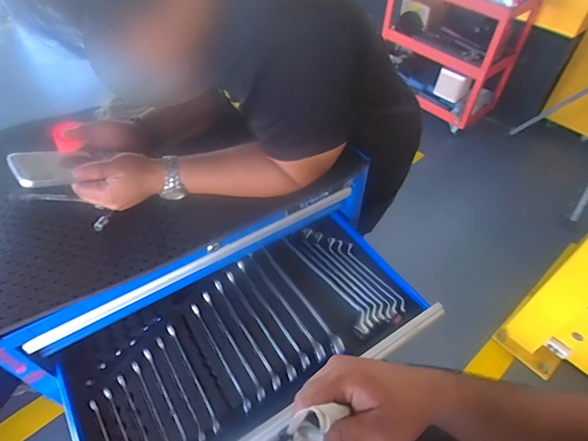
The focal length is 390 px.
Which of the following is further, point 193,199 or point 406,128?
point 406,128

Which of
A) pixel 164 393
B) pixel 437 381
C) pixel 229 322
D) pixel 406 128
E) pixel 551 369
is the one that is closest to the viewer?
pixel 437 381

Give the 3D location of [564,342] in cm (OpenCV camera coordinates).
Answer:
(112.8, 51.0, 160.2)

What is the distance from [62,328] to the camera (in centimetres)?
60.2

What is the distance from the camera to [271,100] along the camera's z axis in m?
0.746

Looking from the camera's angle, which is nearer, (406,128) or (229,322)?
(229,322)

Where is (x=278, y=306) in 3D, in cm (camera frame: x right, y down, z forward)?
(-2.9, 16.2, 73.0)

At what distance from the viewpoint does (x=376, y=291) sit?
2.513 feet

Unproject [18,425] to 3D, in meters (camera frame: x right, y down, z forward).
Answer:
(-0.965, 0.720, 1.370)

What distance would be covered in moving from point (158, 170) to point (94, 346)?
340mm

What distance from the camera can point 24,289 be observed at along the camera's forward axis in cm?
54.5

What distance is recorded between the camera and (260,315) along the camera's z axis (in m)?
0.717

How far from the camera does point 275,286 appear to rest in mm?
760

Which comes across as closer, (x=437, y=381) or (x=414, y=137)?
(x=437, y=381)

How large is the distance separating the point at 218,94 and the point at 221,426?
589mm

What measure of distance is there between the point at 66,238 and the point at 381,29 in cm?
236.4

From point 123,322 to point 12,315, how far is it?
0.219 meters

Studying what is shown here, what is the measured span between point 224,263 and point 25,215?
1.121ft

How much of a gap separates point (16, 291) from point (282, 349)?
1.334 feet

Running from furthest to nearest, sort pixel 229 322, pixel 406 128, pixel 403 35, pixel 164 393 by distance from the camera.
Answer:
pixel 403 35 → pixel 406 128 → pixel 229 322 → pixel 164 393

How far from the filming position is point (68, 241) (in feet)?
1.987

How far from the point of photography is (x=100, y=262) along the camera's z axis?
588 millimetres

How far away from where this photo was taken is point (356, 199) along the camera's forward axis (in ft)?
2.691
